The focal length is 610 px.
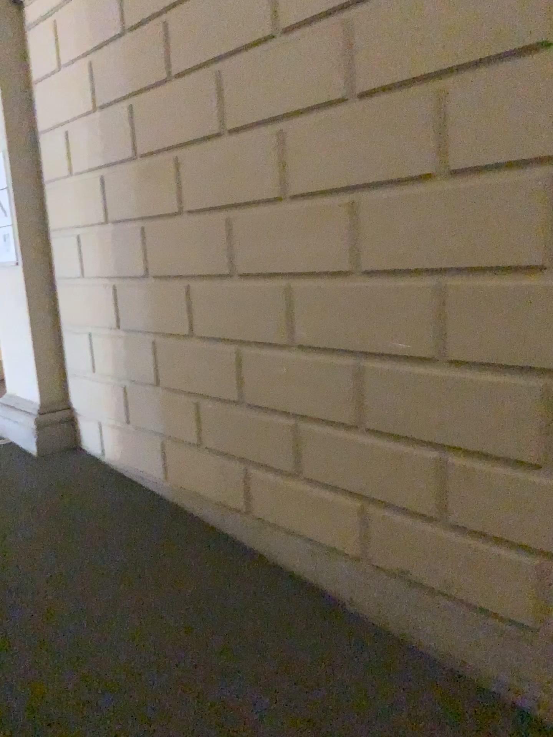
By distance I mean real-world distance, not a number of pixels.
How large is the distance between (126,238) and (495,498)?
2226 millimetres

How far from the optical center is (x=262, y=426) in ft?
8.67

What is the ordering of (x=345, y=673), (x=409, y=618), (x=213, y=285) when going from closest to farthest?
1. (x=345, y=673)
2. (x=409, y=618)
3. (x=213, y=285)

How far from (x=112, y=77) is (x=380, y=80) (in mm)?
1686

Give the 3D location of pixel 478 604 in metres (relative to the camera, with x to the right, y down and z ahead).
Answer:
(0.66, 0.79, 1.99)

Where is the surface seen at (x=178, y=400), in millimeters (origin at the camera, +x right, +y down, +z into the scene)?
(-487, 201, 3080)

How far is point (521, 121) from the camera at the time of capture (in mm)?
1639

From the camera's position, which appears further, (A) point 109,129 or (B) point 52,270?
(B) point 52,270

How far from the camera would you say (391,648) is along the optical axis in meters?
2.15

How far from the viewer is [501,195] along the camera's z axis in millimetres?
1711

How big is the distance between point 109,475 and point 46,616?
130 cm

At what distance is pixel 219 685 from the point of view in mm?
1987

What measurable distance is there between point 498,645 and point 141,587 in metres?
1.36

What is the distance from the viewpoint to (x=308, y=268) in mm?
2297

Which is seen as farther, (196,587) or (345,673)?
(196,587)

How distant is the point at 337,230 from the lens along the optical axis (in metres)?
2.17

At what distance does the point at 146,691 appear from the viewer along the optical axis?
196cm

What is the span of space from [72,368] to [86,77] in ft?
5.62

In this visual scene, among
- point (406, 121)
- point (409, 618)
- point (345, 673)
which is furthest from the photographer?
point (409, 618)

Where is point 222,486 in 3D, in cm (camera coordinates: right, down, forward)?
(-26, 61, 293)

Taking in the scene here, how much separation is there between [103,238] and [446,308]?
213cm

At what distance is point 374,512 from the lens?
2262mm
